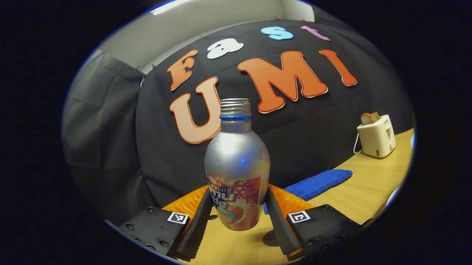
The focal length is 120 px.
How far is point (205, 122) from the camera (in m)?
0.484
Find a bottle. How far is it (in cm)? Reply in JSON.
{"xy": [236, 155], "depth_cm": 8.8}
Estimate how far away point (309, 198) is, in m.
0.284
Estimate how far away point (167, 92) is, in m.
0.564
